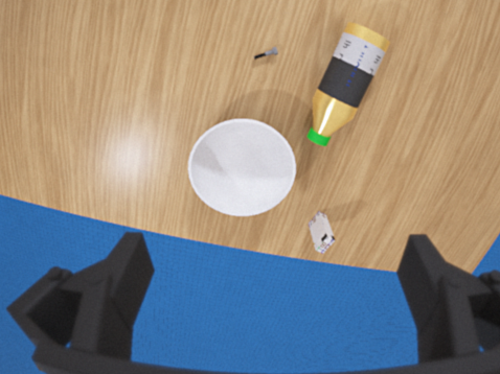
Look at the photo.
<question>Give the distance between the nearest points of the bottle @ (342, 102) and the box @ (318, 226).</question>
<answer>Approximately 127 mm.</answer>
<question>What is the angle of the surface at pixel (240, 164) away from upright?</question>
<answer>Approximately 90°.</answer>
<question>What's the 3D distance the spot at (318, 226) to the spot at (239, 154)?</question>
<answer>Approximately 166 mm.</answer>
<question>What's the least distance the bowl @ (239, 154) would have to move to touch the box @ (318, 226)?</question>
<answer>Approximately 85 mm.</answer>
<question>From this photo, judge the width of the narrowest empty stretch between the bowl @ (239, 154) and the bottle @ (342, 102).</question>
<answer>Approximately 28 mm.</answer>
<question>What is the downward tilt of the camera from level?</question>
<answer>Approximately 61°.</answer>
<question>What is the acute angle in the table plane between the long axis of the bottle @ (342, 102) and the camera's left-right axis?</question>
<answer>Approximately 70°.</answer>
